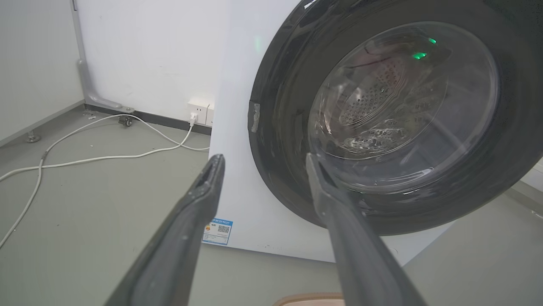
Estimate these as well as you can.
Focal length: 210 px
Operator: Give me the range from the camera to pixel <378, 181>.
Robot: 431 millimeters.
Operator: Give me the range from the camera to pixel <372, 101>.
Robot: 379 millimeters.
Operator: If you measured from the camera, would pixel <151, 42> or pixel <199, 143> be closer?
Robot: Pixel <151, 42>.
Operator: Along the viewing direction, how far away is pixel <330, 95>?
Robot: 353 millimeters.
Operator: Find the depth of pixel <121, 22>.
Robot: 827 millimeters.
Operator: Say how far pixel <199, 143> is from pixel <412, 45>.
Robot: 942 millimeters.
